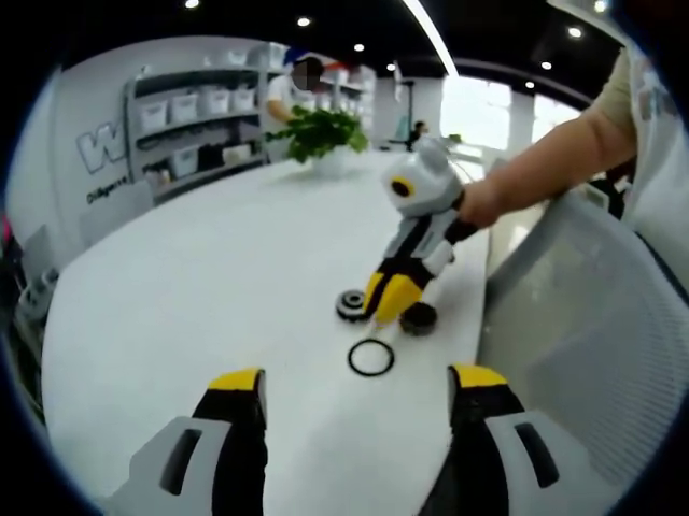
With the point at x=410, y=417 set to zero depth, the point at x=429, y=98 sits at 3670 millimetres.
Straight-line distance, the point at x=170, y=186 to the point at x=351, y=85: 3126 millimetres.
Measured from the camera, the point at x=420, y=185 is 211 millimetres away.
